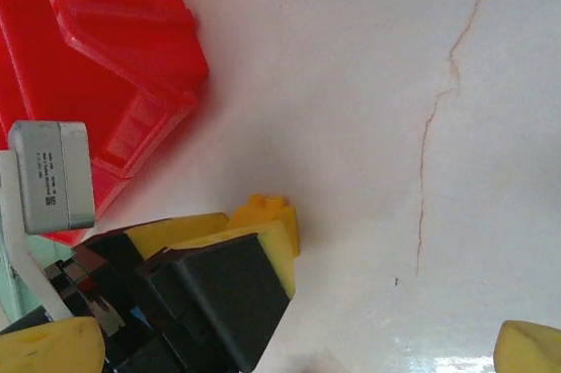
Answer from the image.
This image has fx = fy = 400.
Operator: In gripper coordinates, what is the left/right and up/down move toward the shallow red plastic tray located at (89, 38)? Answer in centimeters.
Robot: 10.3 left; 5.4 up
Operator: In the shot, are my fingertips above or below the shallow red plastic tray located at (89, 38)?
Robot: below
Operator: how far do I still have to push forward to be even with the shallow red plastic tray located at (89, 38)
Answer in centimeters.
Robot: 13.8
